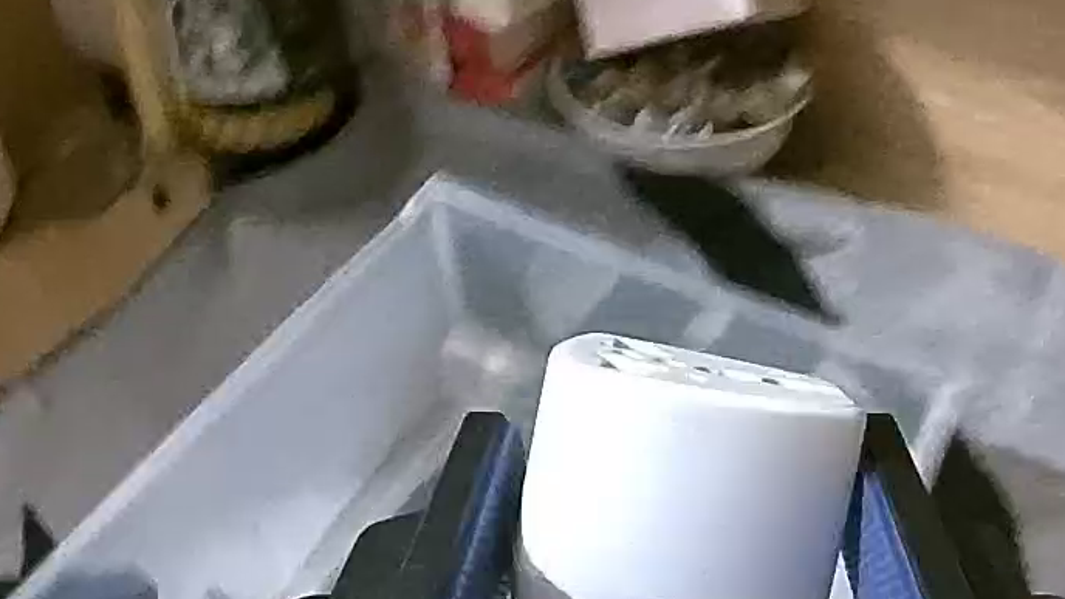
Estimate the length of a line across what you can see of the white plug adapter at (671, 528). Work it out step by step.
Real size ≈ 3.6 cm
Edge pixels: (520, 494), (834, 565)
Apparent size = √((834 - 520)² + (565 - 494)²) = 322 px
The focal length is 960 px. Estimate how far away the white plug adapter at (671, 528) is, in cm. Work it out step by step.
Depth = focal length · real size / apparent size = 960 · 3.6 / 322 = 10.7 cm
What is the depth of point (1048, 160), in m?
0.403
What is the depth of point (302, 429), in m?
0.249
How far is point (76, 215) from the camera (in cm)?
39.7
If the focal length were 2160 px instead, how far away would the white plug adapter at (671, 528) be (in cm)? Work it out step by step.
Depth = focal length · real size / apparent size = 2160 · 3.6 / 322 = 24.1 cm
